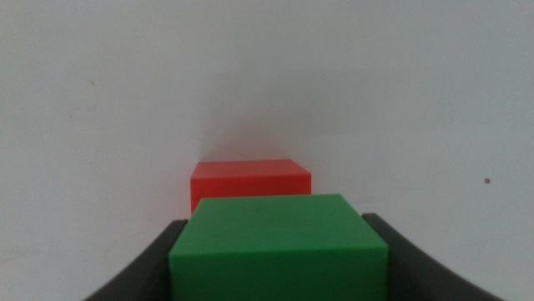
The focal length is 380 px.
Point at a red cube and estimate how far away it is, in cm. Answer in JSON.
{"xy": [265, 176], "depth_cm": 16.4}
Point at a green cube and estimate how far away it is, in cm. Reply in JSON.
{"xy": [288, 247], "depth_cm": 9.6}
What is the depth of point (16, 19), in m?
0.182
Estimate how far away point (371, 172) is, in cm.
20.6
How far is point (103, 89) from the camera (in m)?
0.189
